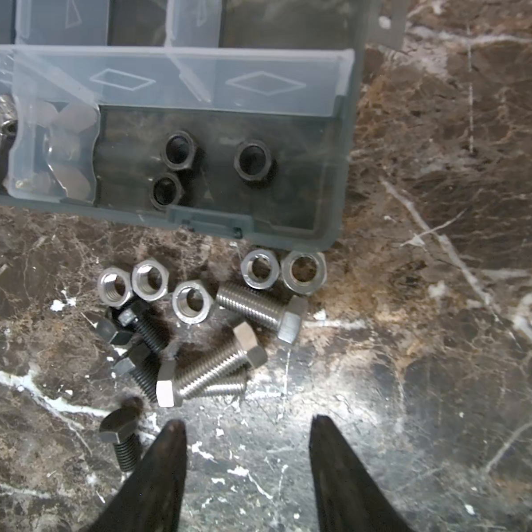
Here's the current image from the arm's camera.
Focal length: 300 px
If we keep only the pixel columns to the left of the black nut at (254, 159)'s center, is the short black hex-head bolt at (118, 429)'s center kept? yes
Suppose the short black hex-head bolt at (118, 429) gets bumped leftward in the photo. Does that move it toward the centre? no
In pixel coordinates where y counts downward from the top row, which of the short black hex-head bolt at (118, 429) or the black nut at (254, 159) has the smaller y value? the black nut
